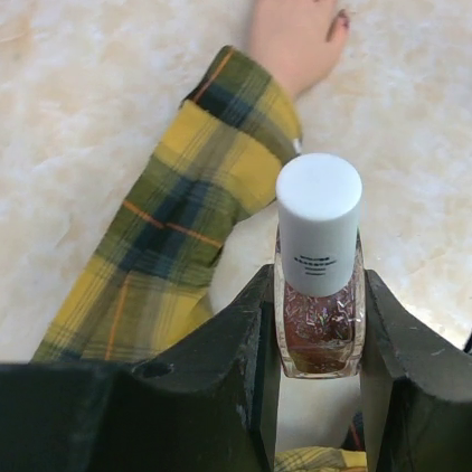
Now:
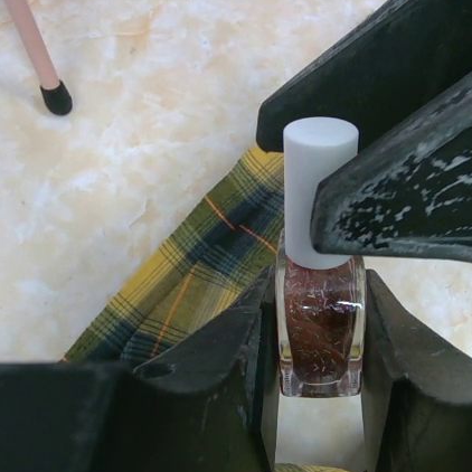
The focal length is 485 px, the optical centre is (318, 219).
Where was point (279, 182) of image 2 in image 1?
[201, 171]
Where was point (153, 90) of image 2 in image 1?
[49, 96]
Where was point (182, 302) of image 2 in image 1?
[123, 317]
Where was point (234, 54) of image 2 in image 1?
[129, 38]
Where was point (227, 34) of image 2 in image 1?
[117, 17]
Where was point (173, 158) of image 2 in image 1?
[87, 165]
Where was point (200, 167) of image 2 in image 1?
[118, 168]
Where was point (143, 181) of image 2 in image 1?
[60, 197]
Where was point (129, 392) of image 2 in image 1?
on the gripper
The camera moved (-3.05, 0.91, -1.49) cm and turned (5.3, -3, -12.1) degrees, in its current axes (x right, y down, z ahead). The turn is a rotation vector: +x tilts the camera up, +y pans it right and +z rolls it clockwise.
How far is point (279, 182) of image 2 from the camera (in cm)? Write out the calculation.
Match in image 1: (201, 171)
Lens distortion: small
With the camera's turn undone = (201, 171) rotated by (-5.3, 3, 12.1) degrees = (236, 196)
Disparity in x = 236 − 279 = -43 px
Pixels from centre = 236 − 318 = -82 px
Depth = (focal length × move right − pixels from centre × move ahead) ÷ disparity = (485 × (-3.05) − (-82) × (-1.49)) ÷ (-43) = (-1479.25 − 122.18) ÷ (-43) = -1601.43 ÷ (-43) = 37.2 cm
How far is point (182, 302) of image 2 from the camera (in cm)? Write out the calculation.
Match in image 1: (123, 317)
Lens distortion: small
With the camera's turn undone = (123, 317) rotated by (-5.3, 3, 12.1) degrees = (128, 321)
Disparity in x = 128 − 182 = -54 px
Pixels from centre = 128 − 318 = -190 px
Depth = (focal length × move right − pixels from centre × move ahead) ÷ disparity = (485 × (-3.05) − (-190) × (-1.49)) ÷ (-54) = (-1479.25 − 283.1) ÷ (-54) = -1762.35 ÷ (-54) = 32.6 cm
